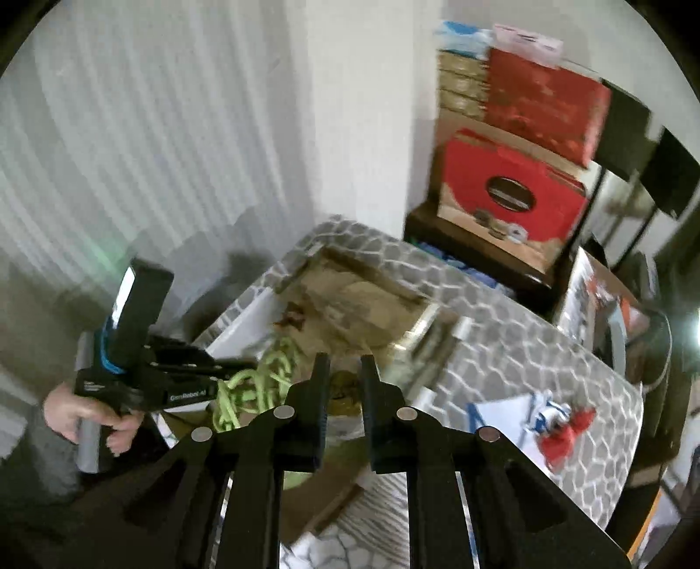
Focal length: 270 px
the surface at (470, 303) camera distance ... 12 inches.
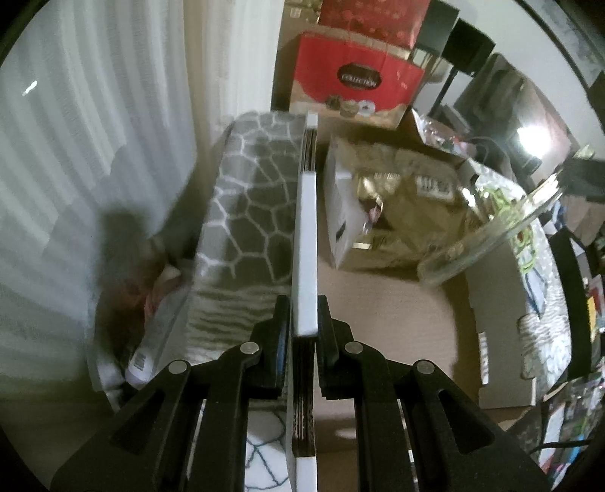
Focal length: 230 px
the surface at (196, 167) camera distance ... 14 inches.
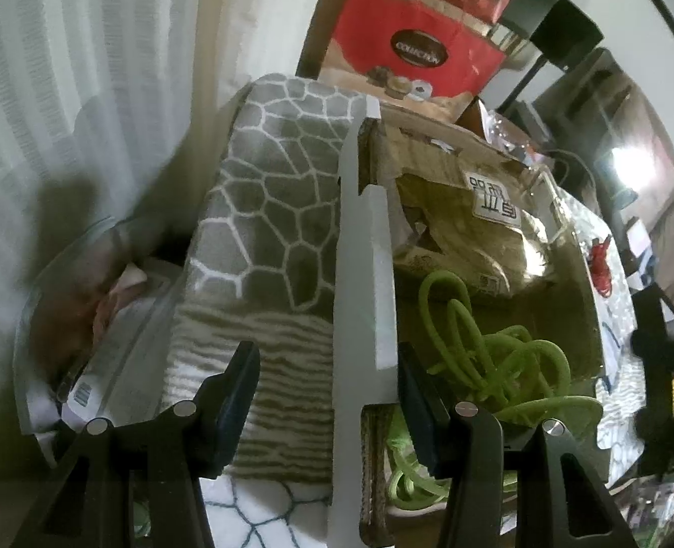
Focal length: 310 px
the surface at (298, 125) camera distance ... 9 inches.
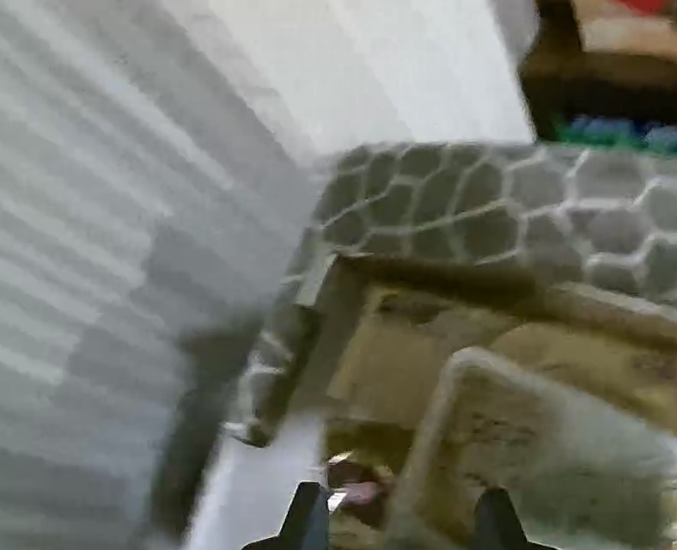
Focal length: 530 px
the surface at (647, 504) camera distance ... 4 inches.
